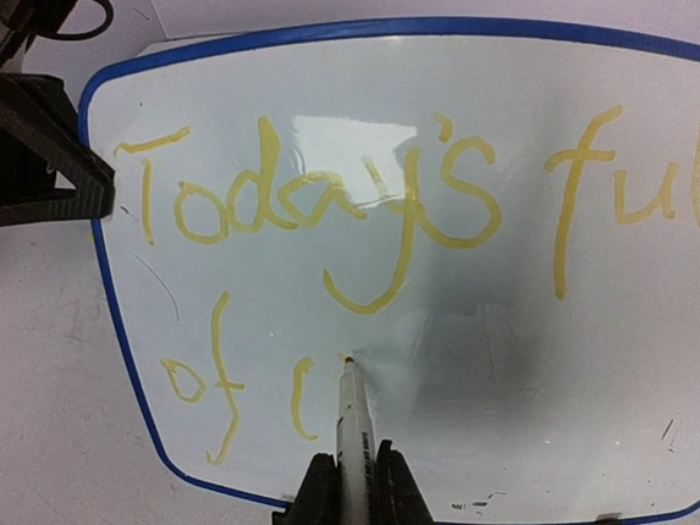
The whiteboard at (560, 381) farther than the white marker at (354, 430) by? Tell me briefly.
Answer: Around 3.6 centimeters, I think.
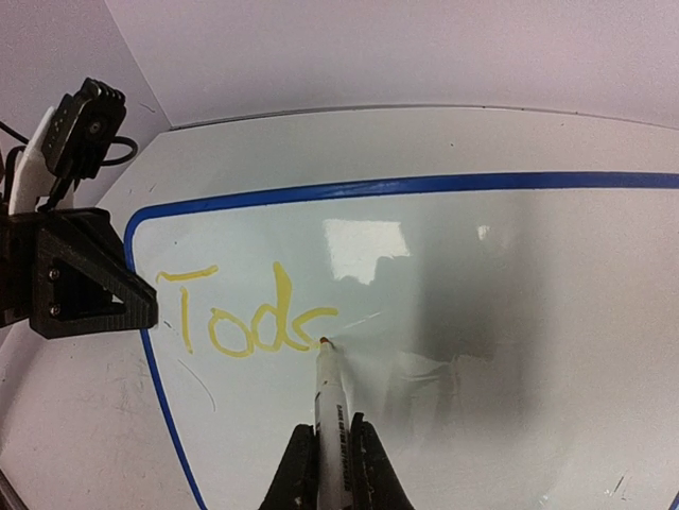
Pixel (127, 293) farther than the whiteboard at (498, 320) by? Tell me briefly.
Answer: Around 3.2 centimeters, I think.
